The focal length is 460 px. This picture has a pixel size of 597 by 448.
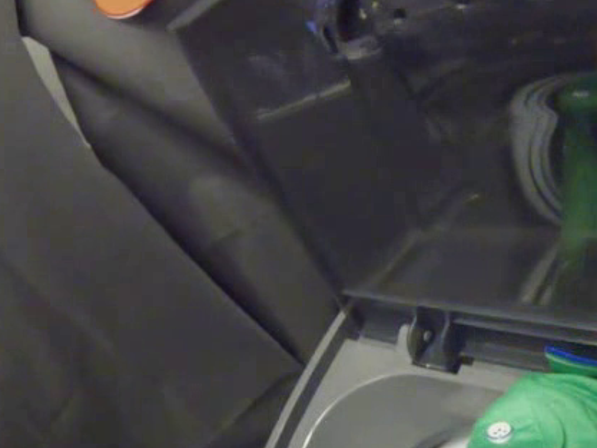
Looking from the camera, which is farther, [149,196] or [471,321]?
[149,196]

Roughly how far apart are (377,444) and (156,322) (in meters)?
0.79

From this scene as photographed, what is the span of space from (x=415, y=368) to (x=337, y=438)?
6.9 cm

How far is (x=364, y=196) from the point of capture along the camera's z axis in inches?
7.73

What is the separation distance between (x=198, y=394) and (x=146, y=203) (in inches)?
19.74

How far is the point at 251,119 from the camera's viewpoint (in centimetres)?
20.7

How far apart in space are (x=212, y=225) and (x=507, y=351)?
79.9 cm

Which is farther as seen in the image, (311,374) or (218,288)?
(218,288)

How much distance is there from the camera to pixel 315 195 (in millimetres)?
218

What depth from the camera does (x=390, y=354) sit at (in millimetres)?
261

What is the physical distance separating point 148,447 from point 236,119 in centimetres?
107.1

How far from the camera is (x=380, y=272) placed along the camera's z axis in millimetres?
231

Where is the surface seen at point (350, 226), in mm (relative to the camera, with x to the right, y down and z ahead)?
(25, 2, 218)

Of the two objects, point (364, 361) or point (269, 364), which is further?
point (269, 364)

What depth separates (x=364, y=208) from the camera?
202 mm

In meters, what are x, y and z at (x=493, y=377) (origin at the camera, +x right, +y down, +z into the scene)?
(0.096, 0.089, 0.205)

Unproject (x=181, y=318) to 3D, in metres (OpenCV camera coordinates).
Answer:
(-0.269, 0.208, 0.971)

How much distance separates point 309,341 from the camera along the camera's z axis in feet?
3.65

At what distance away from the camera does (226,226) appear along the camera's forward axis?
0.95 m

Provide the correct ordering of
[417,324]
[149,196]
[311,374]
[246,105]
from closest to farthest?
[246,105], [417,324], [311,374], [149,196]

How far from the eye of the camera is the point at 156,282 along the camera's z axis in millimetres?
936

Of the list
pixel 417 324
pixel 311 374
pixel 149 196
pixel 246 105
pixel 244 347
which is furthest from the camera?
pixel 244 347

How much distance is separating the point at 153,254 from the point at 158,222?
0.07m
